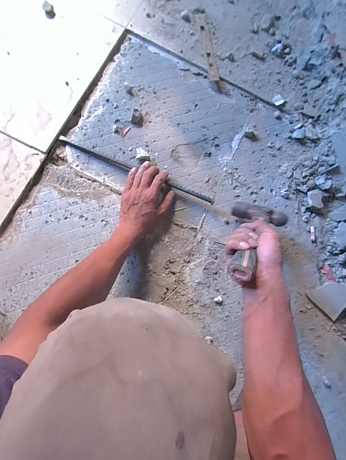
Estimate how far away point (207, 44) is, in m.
0.596
